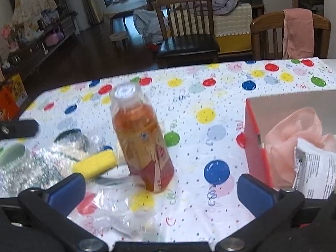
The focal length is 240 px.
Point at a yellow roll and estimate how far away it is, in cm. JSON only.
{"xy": [95, 164], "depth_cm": 42.7}
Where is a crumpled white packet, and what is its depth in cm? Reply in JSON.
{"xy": [317, 168], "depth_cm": 26.2}
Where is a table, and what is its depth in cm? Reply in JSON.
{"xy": [232, 94], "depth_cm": 55.2}
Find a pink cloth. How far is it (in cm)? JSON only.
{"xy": [293, 139], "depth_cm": 31.0}
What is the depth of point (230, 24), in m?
1.77
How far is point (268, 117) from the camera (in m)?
0.38
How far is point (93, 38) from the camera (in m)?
3.71
